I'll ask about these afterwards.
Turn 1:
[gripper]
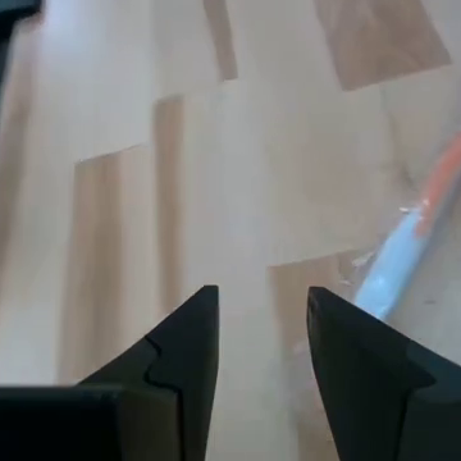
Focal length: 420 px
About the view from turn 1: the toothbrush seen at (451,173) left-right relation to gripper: right
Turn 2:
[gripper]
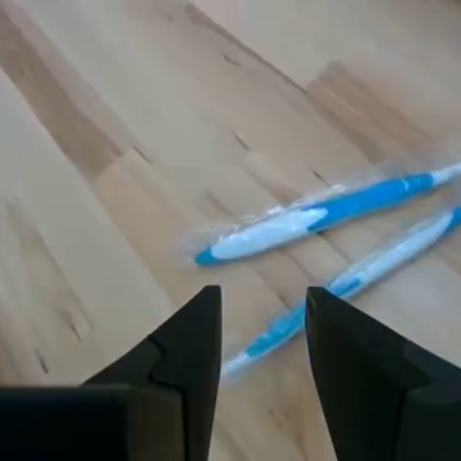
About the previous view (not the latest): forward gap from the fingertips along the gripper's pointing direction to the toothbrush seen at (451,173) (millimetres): 52
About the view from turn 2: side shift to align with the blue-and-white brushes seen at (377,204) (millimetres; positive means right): +61
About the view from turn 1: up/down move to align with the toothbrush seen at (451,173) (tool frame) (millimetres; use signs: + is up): +23
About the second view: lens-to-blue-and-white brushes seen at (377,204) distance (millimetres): 196
